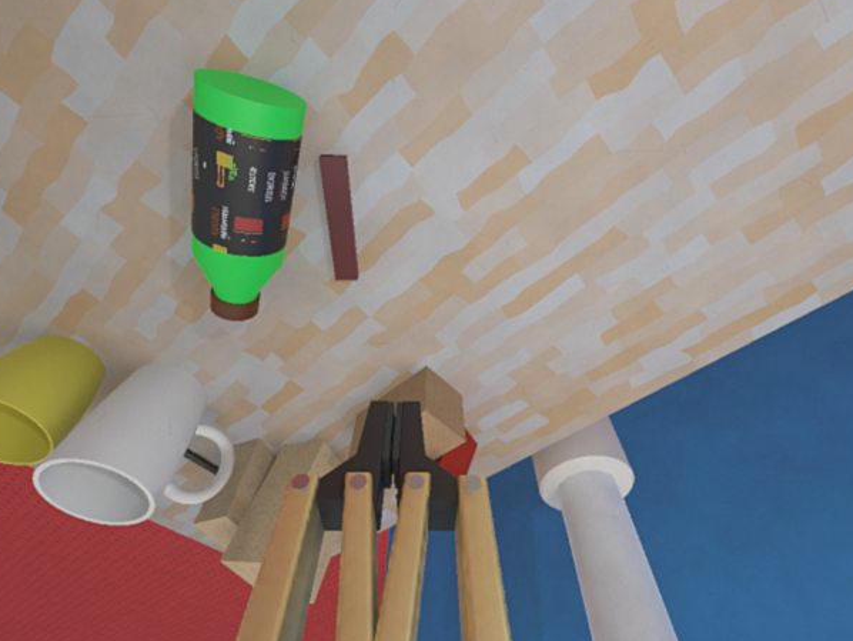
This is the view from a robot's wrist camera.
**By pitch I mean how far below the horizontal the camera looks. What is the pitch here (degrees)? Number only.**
56

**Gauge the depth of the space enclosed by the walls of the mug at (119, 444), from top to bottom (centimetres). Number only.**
9.4

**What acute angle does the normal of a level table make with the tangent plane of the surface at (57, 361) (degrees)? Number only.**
9

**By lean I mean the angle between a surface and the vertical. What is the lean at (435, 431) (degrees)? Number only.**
90

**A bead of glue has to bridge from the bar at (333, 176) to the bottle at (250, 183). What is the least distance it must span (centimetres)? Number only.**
1.3

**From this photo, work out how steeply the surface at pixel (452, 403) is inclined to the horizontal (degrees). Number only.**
90

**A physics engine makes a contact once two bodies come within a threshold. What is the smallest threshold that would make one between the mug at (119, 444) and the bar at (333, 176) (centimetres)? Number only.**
16.2

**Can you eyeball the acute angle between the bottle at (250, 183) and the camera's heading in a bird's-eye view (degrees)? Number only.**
16

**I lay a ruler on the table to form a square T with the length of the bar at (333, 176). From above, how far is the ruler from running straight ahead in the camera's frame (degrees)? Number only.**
90

